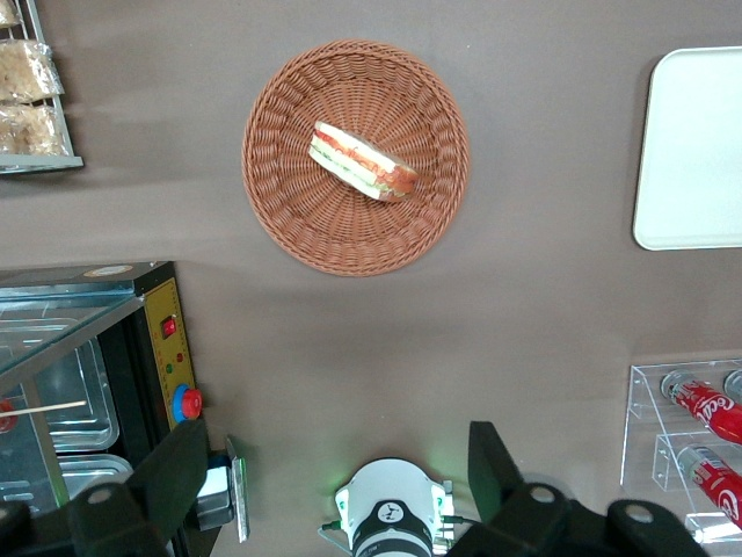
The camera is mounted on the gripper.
How far forward must the end effector still travel before its fingertips draw even with the sandwich?
Answer: Approx. 391 mm.
Please tell me how far I should go up or down in the tool frame to center on the sandwich.
Answer: Approximately 133 mm up.
